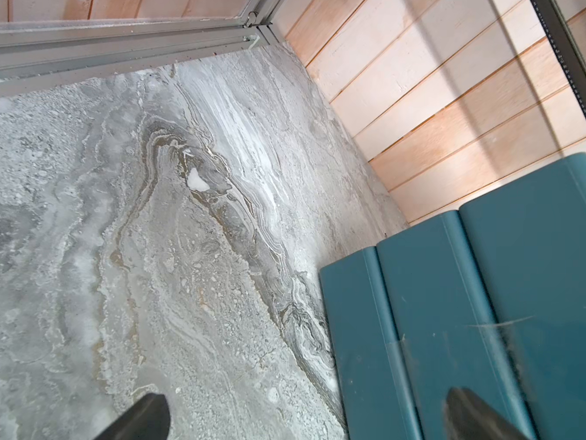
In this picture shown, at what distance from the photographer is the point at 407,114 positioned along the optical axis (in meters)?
0.470

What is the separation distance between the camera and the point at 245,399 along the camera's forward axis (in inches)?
8.48

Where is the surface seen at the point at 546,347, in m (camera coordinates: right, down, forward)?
(0.142, 0.067, 0.153)

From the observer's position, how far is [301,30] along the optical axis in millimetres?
487

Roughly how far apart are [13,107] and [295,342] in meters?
0.255

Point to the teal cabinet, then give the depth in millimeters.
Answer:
(575, 329), 145 millimeters

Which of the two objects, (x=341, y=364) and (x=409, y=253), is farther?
(x=341, y=364)

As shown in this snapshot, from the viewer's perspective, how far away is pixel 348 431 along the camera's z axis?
0.259 meters

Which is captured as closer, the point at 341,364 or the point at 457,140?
the point at 341,364

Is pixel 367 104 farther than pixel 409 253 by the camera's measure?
Yes

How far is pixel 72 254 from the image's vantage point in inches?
7.29

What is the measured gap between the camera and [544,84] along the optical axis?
38.0cm

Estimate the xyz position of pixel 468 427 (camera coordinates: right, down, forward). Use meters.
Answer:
(0.051, 0.056, 0.079)

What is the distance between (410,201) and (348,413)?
1.243 ft

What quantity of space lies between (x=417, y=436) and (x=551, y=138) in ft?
1.394

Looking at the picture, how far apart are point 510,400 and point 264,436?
166mm

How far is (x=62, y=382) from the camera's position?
159 millimetres

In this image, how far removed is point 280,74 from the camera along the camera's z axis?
1.367 feet
